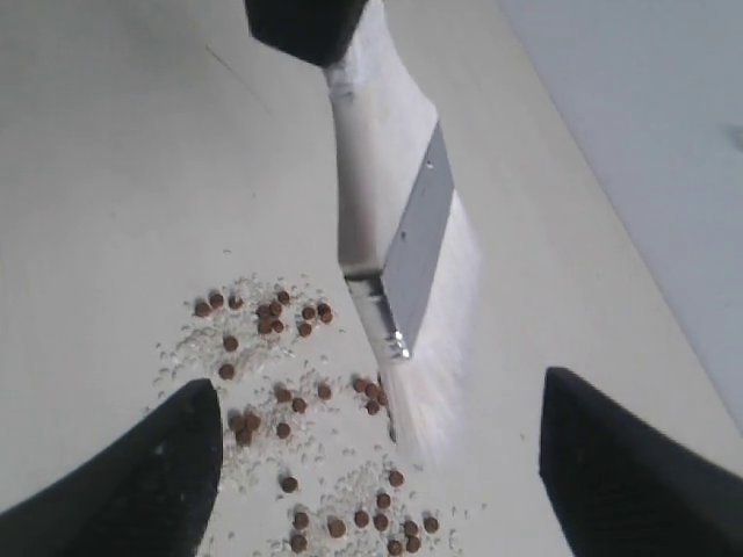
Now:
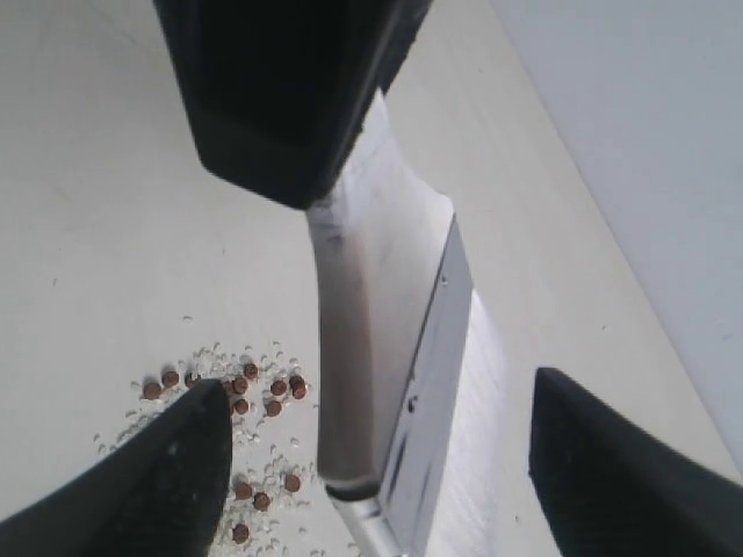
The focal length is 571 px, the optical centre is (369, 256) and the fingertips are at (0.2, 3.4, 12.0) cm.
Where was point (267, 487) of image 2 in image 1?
[303, 395]
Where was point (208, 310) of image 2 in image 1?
[244, 245]
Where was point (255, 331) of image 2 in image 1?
[286, 266]
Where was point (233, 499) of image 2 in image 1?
[276, 403]
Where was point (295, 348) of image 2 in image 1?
[320, 281]
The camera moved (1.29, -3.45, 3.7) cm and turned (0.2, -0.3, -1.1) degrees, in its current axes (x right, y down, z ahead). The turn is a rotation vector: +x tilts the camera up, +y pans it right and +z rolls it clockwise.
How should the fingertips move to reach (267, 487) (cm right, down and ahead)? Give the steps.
Match in image 1: (303, 395)
Lens distortion: small
With the camera's turn undone = (303, 395) rotated by (-0.2, 0.3, 1.1) degrees = (303, 396)
Shift in y = 396 - 487 = -91 px
Pixels from centre = 396 - 256 = 140 px
Depth = (focal length · move down - pixels from centre · move ahead) / shift = (571 · (-3.45) - 140 · 3.7) / (-91) = (-1969.95 - 518) / (-91) = -2487.95 / (-91) = 27.3 cm
Right of the camera = (x - centre x) · depth / focal length = (267 - 369) · 27.3 / 571 = -4.9 cm
Down from the camera = (y - centre y) · depth / focal length = (487 - 256) · 27.3 / 571 = 11.0 cm
Offset = (right, down, depth) - fingertips = (-4.9, 11.0, 27.3) - (0.2, 3.4, 12.0) = (-5.1, 7.6, 15.3) cm
Between the fingers? no
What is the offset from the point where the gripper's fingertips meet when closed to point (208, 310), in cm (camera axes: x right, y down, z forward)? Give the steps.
Match in image 1: (244, 245)
Lens distortion: small
With the camera's turn undone = (244, 245) rotated by (-0.2, 0.3, 1.1) degrees = (247, 245)
Shift in y = 245 - 310 = -65 px
Pixels from centre = 245 - 256 = -11 px
Depth = (focal length · move down - pixels from centre · move ahead) / shift = (571 · (-3.45) - (-11) · 3.7) / (-65) = (-1969.95 - (-40.7)) / (-65) = -1929.25 / (-65) = 29.7 cm
Right of the camera = (x - centre x) · depth / focal length = (208 - 369) · 29.7 / 571 = -8.4 cm
Down from the camera = (y - centre y) · depth / focal length = (310 - 256) · 29.7 / 571 = 2.8 cm
Offset = (right, down, depth) - fingertips = (-8.4, 2.8, 29.7) - (0.2, 3.4, 12.0) = (-8.6, -0.6, 17.7) cm
Between the fingers? no
